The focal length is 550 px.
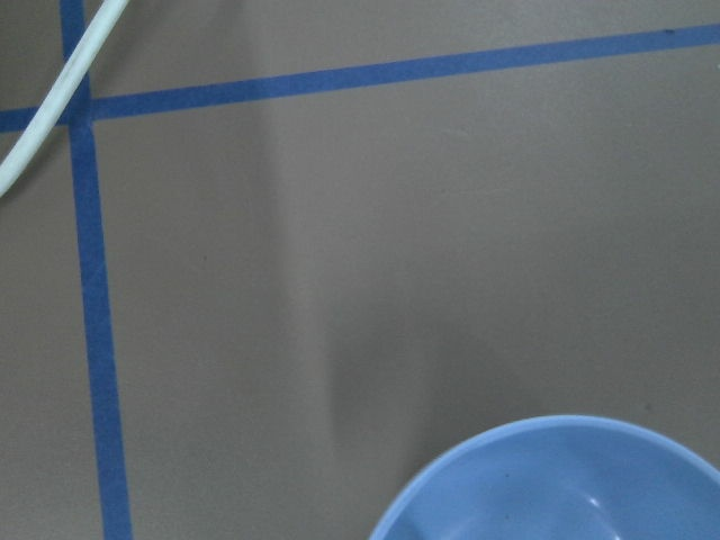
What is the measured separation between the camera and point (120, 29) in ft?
0.765

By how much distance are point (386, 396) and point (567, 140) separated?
135 millimetres

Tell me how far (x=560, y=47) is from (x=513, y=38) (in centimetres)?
2.2

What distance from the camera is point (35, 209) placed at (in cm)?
21.6

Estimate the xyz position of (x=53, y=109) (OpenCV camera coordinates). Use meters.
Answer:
(-0.142, -0.065, 0.220)

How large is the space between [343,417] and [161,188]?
117 millimetres

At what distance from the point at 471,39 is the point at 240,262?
0.141m

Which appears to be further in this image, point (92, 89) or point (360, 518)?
point (92, 89)

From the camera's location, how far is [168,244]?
0.711 ft

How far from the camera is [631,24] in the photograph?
0.255 meters

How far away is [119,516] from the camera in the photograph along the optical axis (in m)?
0.200

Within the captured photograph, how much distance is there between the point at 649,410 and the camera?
0.223 m

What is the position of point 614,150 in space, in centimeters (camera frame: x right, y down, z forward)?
(9.2, -5.3, 24.2)

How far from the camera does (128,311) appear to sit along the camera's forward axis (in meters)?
0.210

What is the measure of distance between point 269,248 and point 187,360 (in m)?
0.053

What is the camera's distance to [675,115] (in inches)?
9.76

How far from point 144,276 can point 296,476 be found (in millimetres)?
97

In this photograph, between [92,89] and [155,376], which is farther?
[92,89]

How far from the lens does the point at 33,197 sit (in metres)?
0.217

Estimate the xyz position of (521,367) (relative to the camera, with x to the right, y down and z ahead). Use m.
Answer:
(0.046, 0.039, 0.220)

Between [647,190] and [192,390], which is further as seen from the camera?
[647,190]
